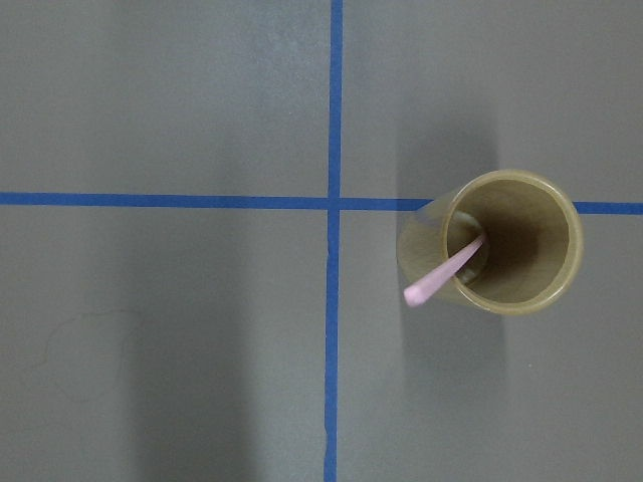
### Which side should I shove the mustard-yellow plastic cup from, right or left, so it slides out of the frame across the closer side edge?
Left.

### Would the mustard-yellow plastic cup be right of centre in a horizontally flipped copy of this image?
No.

